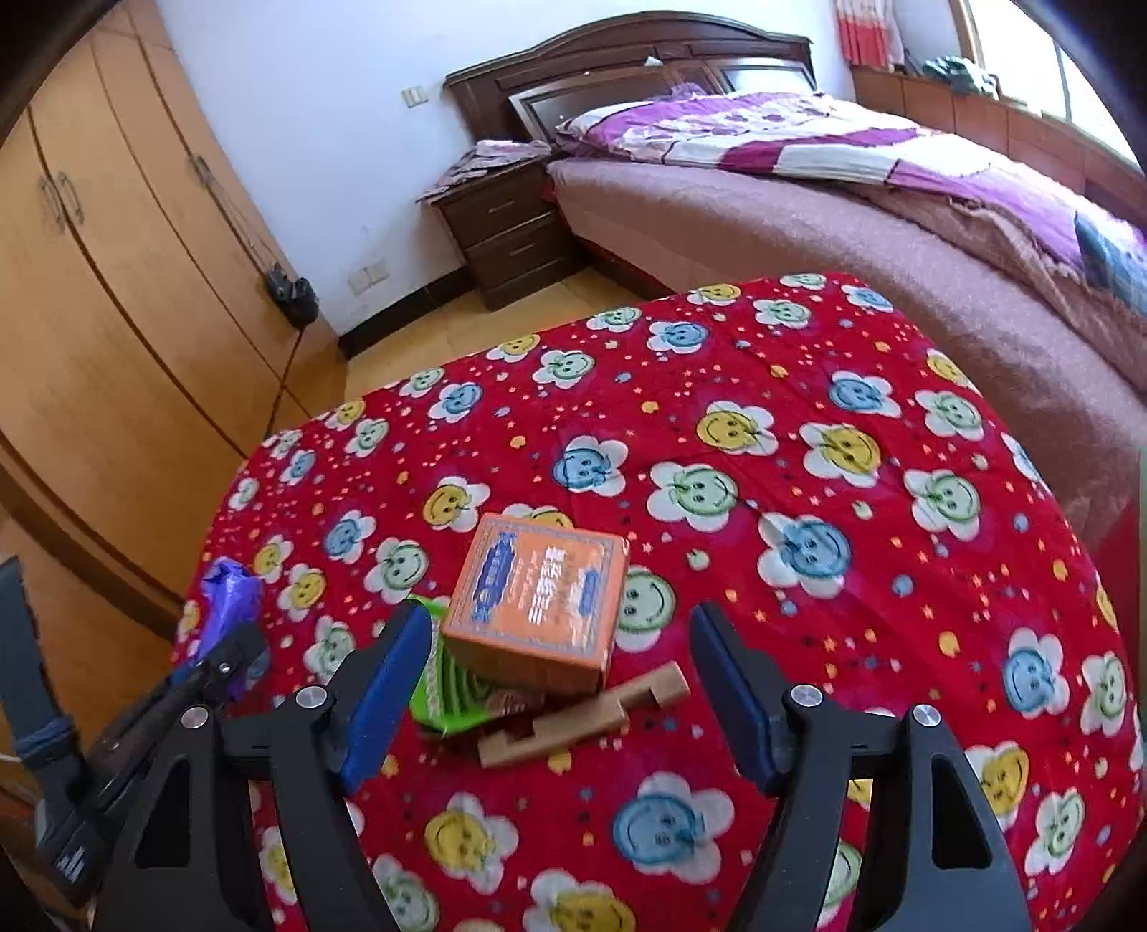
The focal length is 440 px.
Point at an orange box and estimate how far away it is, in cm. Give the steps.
Location: (538, 610)
Edge pixels: (453, 591), (617, 623)
Size in pixels = sqrt((617 - 453)^2 + (623 - 591)^2) = 167 px
Real size ≈ 4.9 cm
Depth = focal length * real size / size in pixels = 440 * 4.9 / 167 = 12.9 cm
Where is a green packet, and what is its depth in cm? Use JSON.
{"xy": [459, 689], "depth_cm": 14.6}
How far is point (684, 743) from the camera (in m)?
0.124
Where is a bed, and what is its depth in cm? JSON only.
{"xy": [825, 216], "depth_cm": 54.9}
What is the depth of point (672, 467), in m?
0.197
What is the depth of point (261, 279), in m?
1.090
